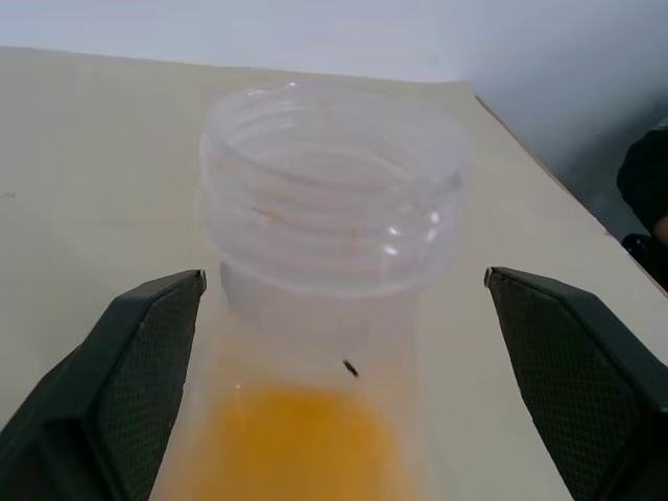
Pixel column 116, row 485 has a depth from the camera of 6.0 cm.
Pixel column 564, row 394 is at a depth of 7.1 cm.
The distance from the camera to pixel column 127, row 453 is 6.3 cm.
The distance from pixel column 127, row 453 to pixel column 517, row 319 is 7.8 cm.
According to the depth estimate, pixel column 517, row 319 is 8.9 cm from the camera.
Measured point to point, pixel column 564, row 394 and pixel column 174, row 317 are 7.4 cm apart.
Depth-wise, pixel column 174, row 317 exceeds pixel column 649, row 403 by 2.8 cm.
